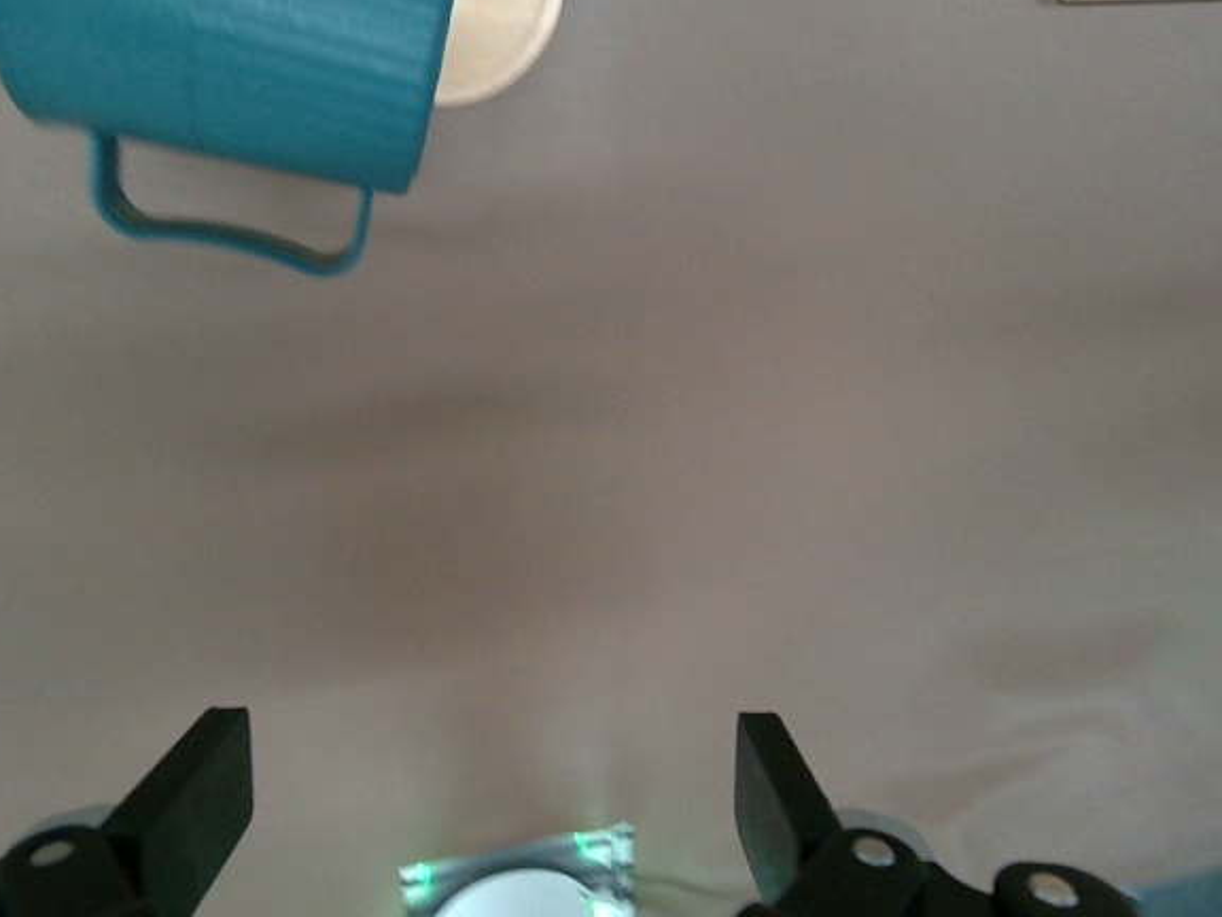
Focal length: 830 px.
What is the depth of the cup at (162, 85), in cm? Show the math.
Real size ~ 14.1 cm
Opposite edges: (5, 85), (433, 85)
Apparent size = 433 - 5 = 428 px
Depth = focal length * real size / apparent size = 830 * 14.1 / 428 = 27.3 cm
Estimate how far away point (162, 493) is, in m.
0.509
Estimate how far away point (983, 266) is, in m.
0.561
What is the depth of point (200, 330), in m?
0.476
